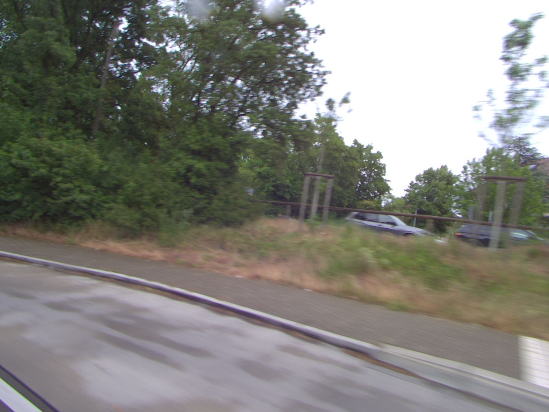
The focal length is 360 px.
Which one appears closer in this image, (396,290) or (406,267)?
(396,290)

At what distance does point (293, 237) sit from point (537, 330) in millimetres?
6385

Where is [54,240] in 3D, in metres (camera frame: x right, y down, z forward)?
(-6.08, 0.93, 10.11)

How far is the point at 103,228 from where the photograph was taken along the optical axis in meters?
10.7

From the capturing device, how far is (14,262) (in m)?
7.27

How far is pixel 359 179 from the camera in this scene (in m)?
43.2

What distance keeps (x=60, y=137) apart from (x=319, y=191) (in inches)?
338

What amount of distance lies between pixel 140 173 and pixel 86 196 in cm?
192

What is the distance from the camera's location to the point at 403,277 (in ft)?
26.8

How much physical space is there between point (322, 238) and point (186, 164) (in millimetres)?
4996

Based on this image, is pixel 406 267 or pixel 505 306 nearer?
pixel 505 306

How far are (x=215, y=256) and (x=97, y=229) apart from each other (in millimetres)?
3659

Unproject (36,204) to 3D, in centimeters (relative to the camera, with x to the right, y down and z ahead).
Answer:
(-696, -2, 1076)

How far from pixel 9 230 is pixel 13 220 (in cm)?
30

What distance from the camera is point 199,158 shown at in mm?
12642

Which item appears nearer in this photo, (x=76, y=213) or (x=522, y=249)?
(x=522, y=249)

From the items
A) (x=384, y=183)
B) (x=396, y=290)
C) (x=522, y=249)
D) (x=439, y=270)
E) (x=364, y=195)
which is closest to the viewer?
(x=396, y=290)

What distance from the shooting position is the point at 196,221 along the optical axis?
38.8 feet

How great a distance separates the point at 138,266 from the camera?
8.08 m

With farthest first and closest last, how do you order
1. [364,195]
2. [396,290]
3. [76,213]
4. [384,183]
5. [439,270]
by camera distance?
[364,195], [384,183], [76,213], [439,270], [396,290]

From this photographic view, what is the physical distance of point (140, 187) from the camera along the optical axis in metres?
11.9

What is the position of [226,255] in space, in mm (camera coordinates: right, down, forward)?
(-1324, 1332, 9952)

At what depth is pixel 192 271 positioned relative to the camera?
27.0 ft
